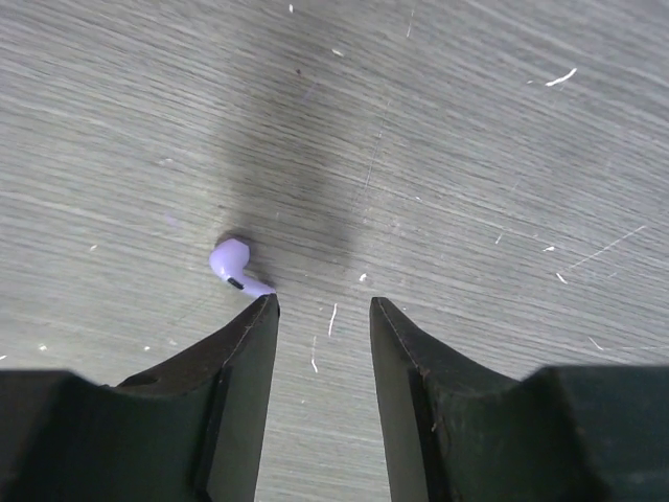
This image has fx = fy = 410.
The surface at 45,190 lies at roughly 156 mm from the camera.
The distance separating the surface at 655,142 and the surface at 45,190 is roughly 249 mm.
The z-distance from the camera to the surface at 654,162 is 176 mm.
